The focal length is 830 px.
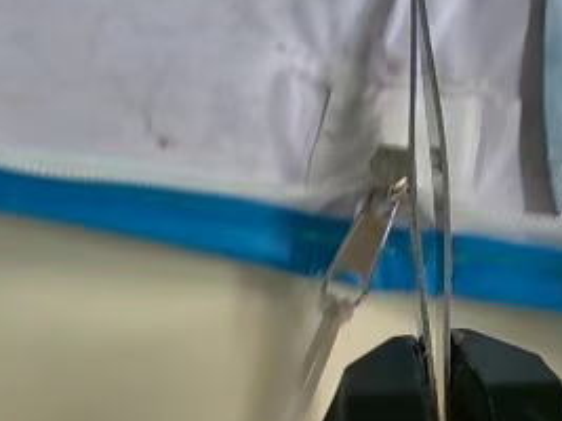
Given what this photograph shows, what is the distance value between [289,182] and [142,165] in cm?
2.1

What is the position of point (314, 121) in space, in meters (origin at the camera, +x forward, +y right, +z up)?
(0.124, 0.005, 0.013)

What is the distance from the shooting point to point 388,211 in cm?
11.8

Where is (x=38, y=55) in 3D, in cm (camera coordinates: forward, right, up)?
(13.0, -3.6, 2.3)

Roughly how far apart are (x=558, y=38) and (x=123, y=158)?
6.7cm

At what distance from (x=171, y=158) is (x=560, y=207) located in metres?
0.056

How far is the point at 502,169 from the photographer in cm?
11.9

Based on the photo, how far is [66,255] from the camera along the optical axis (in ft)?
0.399

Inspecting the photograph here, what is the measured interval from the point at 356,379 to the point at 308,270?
0.036 m

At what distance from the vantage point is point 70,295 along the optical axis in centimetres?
12.0

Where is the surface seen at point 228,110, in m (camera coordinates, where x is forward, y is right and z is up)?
(0.126, -0.008, 0.014)

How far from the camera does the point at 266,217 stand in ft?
0.395

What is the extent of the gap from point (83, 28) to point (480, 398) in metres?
0.085

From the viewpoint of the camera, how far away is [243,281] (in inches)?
4.68

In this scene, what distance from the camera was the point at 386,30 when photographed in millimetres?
127

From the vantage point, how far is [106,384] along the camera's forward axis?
0.116m

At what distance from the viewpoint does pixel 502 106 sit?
0.122 metres

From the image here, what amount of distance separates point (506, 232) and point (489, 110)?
1.9 cm
